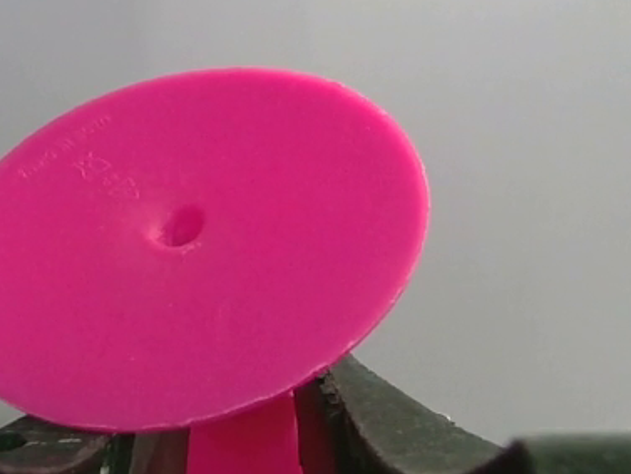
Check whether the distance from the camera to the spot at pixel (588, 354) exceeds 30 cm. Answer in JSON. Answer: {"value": true}
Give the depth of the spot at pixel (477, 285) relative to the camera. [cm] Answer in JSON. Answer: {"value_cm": 61.4}
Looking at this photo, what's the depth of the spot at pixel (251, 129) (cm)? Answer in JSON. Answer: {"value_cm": 11.9}
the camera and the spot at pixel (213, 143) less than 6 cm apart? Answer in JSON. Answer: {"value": false}
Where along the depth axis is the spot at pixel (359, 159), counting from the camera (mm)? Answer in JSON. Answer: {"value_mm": 115}
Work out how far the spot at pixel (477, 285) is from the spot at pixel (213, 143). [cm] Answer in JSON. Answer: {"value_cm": 52.7}
